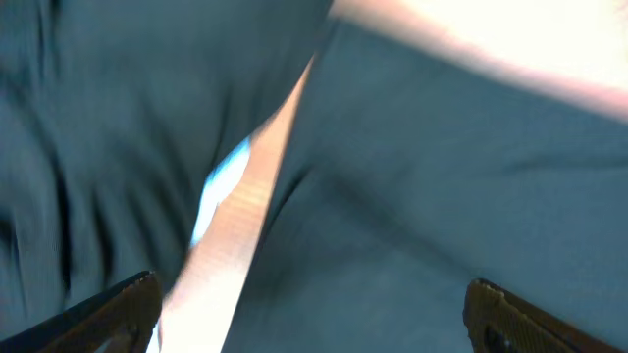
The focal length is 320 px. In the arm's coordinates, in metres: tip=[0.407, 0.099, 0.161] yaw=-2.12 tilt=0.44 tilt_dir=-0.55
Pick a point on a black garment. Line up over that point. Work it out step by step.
Black garment: at (452, 182)
Spot straight below the gripper: (313, 215)
Gap right in the image ≈ 0.112 m
Gap up in the image ≈ 0.028 m
Image right, in the arm's axes = (cos(yaw), sin(yaw)) = (cos(-2.12), sin(-2.12)) = (-0.522, -0.853)
Image up, in the arm's axes = (-sin(yaw), cos(yaw)) = (0.853, -0.522)
Move = gap right × image right + gap up × image up = 0.112 × (-0.522, -0.853) + 0.028 × (0.853, -0.522) = (-0.035, -0.110) m
New position = tip + move = (0.407, 0.099) + (-0.035, -0.110) = (0.372, -0.011) m
Length of the move = √((-0.035)² + (-0.110)²) = 0.115 m
Lined up to begin with (within 0.02 m)? 0.115 ≥ 0.02, so no
